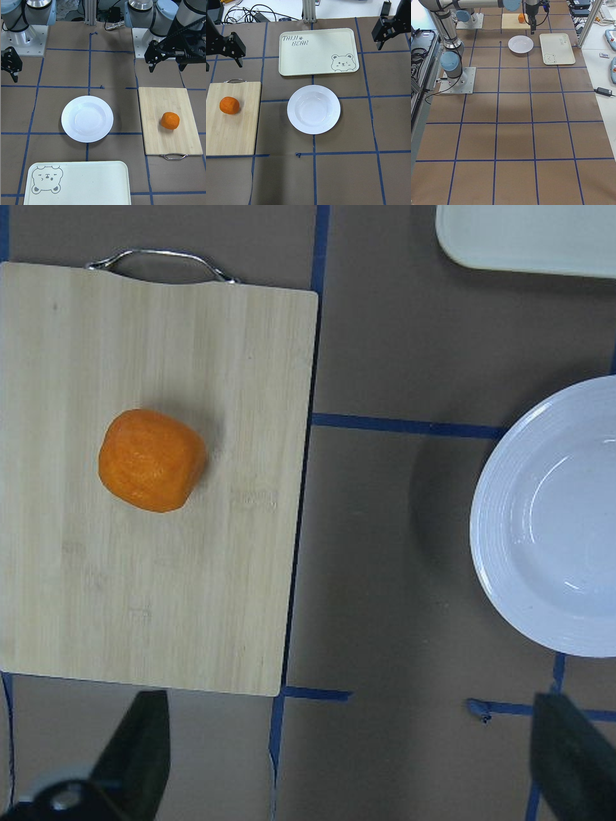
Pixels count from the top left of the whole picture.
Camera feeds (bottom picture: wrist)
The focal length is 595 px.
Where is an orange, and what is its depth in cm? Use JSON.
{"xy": [150, 459], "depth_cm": 41.1}
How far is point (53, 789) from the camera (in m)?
0.104
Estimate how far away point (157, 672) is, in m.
0.514
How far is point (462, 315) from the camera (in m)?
0.460
